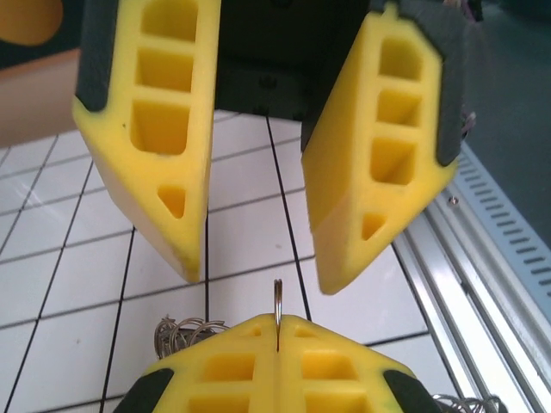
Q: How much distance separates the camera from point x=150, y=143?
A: Around 0.076 m.
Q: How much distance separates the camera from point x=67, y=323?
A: Around 0.369 m.
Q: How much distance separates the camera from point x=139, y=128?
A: Around 0.071 m.
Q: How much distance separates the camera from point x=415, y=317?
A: Around 0.298 m.
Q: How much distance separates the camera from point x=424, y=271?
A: Around 0.325 m.
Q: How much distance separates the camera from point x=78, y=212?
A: Around 0.486 m.
